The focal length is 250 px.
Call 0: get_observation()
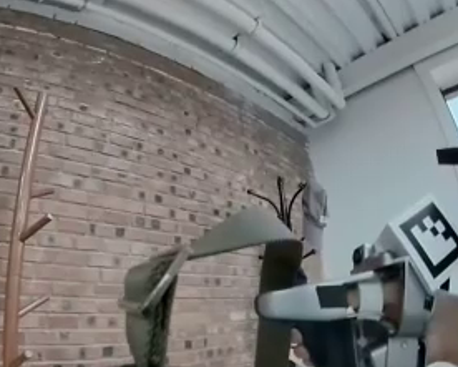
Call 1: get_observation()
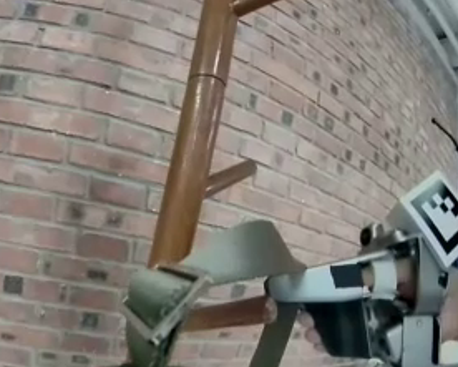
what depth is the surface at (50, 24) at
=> Approximately 41.6 cm.
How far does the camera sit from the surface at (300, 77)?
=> Approximately 75.2 cm.
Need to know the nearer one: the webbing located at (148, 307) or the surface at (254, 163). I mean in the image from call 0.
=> The webbing located at (148, 307) is closest.
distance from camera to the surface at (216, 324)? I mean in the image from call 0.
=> It's 108.4 cm away.
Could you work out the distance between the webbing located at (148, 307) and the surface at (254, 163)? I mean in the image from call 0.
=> Best guess: 165.0 cm.
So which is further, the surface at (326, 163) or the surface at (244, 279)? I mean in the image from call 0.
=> the surface at (326, 163)
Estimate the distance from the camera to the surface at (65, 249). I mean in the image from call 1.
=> 40.8 cm.
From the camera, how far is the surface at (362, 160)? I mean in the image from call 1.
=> Roughly 89.7 cm from the viewpoint.
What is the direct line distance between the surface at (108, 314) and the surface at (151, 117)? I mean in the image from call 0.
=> Best guess: 94.7 cm.
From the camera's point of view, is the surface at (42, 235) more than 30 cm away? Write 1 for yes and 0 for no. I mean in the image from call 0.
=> 1
